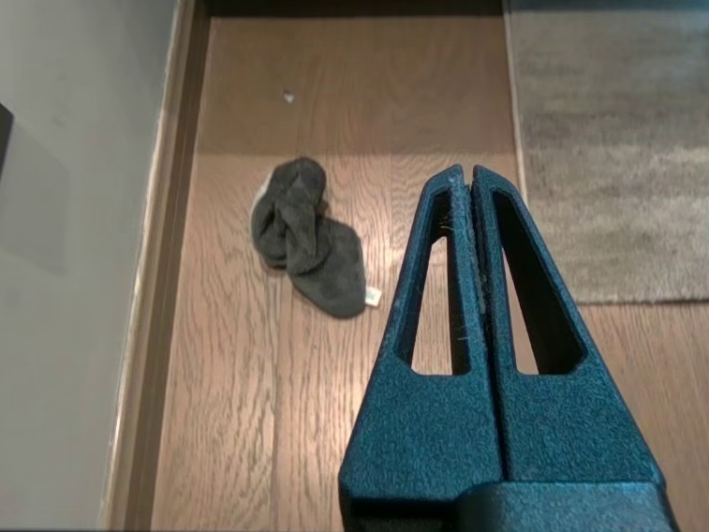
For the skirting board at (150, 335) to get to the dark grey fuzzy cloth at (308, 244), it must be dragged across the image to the right.
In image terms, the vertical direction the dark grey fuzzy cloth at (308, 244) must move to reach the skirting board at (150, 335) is down.
